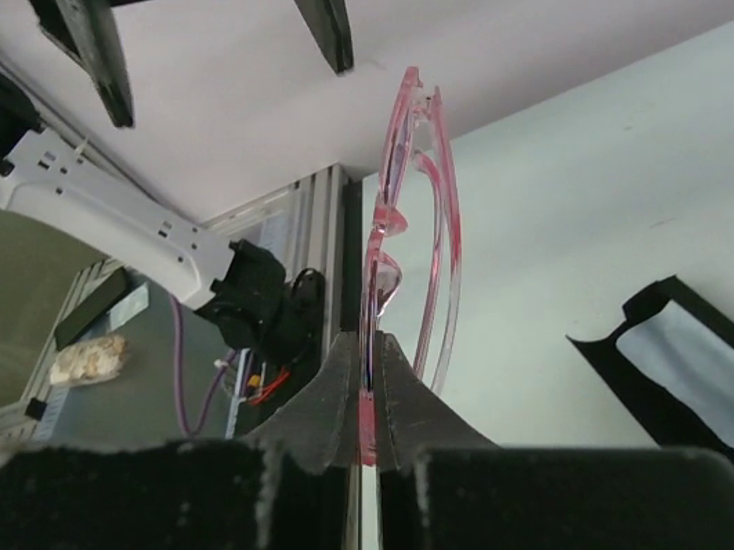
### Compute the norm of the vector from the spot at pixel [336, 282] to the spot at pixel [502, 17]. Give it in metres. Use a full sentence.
The spot at pixel [336, 282] and the spot at pixel [502, 17] sit about 0.372 m from each other.

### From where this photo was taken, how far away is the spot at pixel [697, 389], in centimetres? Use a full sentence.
From the lens, the spot at pixel [697, 389] is about 38.3 cm away.

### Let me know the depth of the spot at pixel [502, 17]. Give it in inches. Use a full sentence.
From the viewpoint of this photo, the spot at pixel [502, 17] is 25.1 in away.

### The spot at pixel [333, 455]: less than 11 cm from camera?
yes

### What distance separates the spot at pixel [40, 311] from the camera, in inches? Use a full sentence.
The depth of the spot at pixel [40, 311] is 75.2 in.

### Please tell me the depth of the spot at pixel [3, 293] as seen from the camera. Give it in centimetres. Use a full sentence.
The spot at pixel [3, 293] is at a depth of 181.8 cm.

